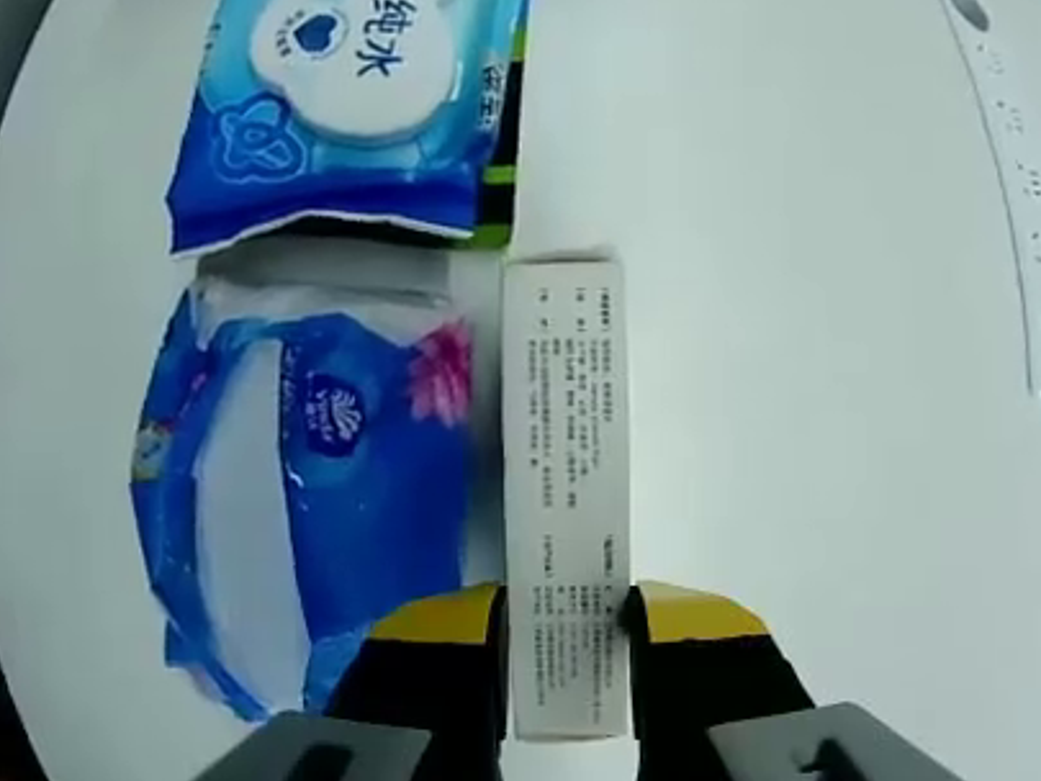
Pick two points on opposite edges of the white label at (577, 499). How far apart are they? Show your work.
Physical span ≈ 2.7 cm
Edges: (504, 501), (628, 498)
Span in the image = √((628 - 504)² + (501 - 498)²) = 124 px
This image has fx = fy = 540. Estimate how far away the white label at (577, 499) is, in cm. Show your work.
Distance from the camera = focal length × physical span / span in the image = 540 × 2.7 / 124 = 11.8 cm
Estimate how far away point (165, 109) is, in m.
0.17
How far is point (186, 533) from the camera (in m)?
0.11
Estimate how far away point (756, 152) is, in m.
0.20
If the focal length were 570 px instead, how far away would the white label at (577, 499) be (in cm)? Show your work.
Distance from the camera = focal length × physical span / span in the image = 570 × 2.7 / 124 = 12.4 cm
